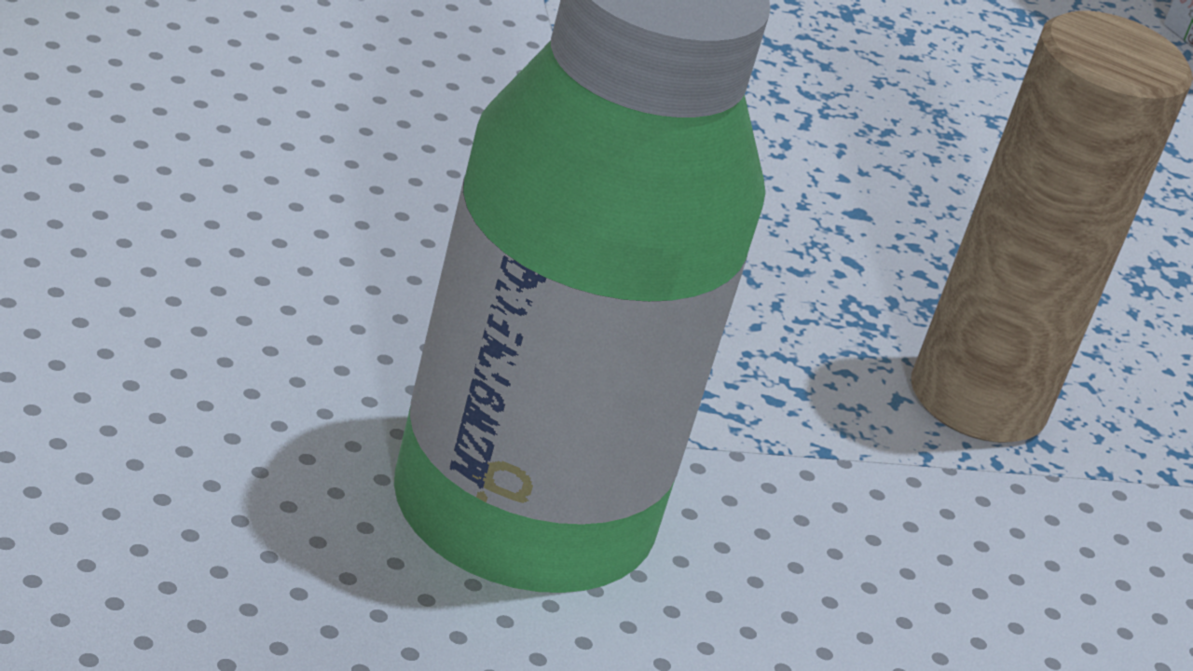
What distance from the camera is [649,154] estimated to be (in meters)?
0.370

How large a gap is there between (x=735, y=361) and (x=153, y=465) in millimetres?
116

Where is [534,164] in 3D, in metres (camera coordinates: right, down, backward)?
(-0.009, -0.025, -0.374)

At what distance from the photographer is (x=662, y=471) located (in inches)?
16.06

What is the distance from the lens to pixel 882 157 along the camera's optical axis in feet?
1.794

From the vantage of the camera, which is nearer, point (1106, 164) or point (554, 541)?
point (554, 541)

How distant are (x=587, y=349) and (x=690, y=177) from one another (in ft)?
0.102

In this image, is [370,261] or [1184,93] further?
[370,261]

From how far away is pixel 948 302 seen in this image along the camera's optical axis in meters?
0.466

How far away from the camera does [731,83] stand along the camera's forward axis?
1.214 feet

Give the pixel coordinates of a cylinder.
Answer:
(1049,224)

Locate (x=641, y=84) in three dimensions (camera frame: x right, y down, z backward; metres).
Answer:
(0.006, -0.036, -0.365)

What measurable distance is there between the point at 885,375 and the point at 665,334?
10.8 centimetres

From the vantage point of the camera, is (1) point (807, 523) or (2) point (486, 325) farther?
(1) point (807, 523)

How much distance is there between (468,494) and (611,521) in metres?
0.023

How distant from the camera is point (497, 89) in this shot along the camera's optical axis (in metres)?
0.534

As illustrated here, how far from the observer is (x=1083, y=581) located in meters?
0.447

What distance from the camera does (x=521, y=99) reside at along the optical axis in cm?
37.9
